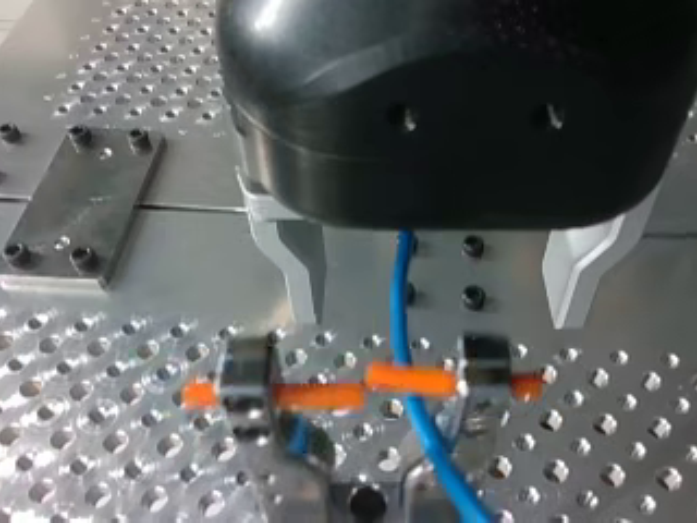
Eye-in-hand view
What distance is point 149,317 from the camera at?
284mm.
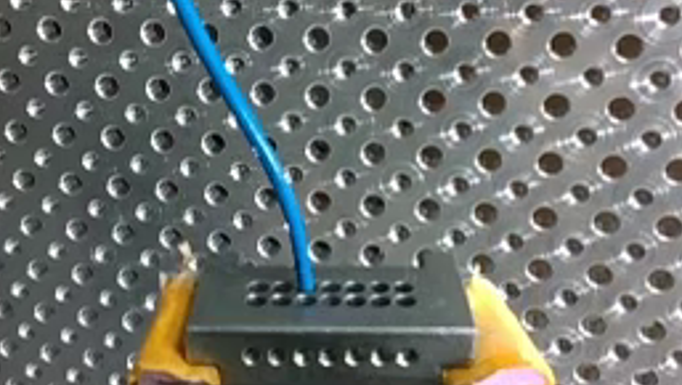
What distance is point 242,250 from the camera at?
308mm.
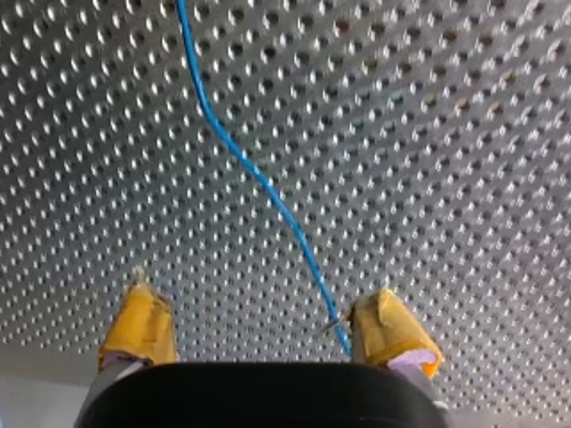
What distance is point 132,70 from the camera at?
338mm.
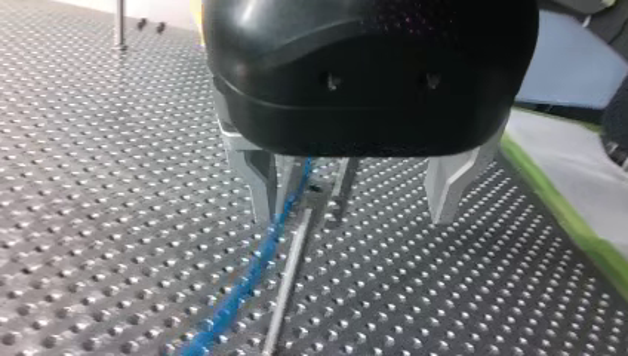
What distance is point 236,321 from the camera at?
287mm.
